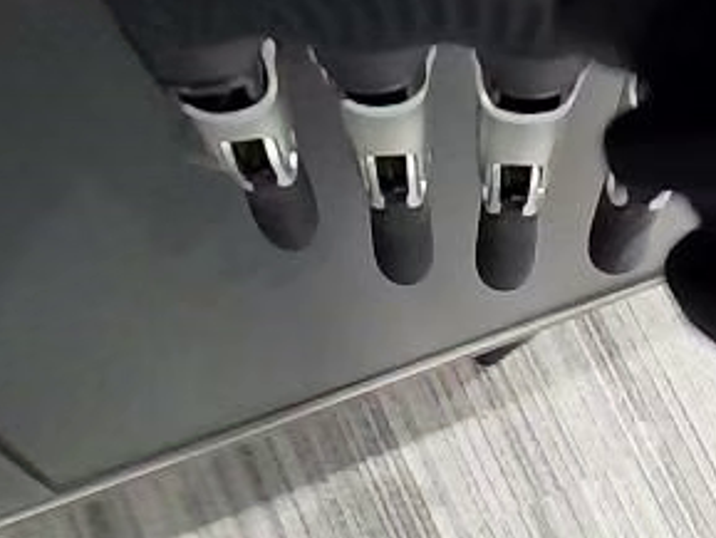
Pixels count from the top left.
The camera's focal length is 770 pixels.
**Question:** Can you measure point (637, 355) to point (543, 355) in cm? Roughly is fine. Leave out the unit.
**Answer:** 10

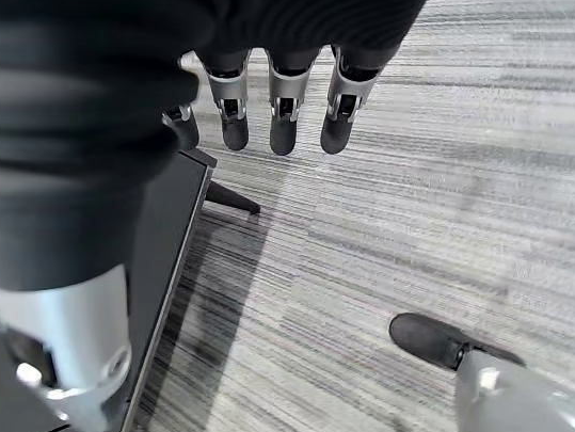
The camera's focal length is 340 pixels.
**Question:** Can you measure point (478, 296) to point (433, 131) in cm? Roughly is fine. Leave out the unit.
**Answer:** 29

